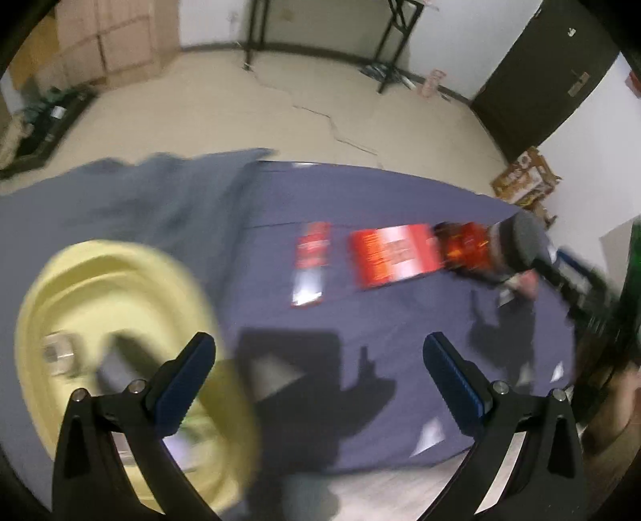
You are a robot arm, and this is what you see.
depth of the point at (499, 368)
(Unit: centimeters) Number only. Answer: 22.8
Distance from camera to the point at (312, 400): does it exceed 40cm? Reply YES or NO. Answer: NO.
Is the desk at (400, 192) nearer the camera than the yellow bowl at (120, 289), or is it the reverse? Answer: yellow bowl
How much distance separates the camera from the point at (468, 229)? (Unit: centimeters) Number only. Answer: 22.7
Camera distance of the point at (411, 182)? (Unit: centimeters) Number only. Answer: 28.7
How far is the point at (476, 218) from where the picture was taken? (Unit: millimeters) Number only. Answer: 300
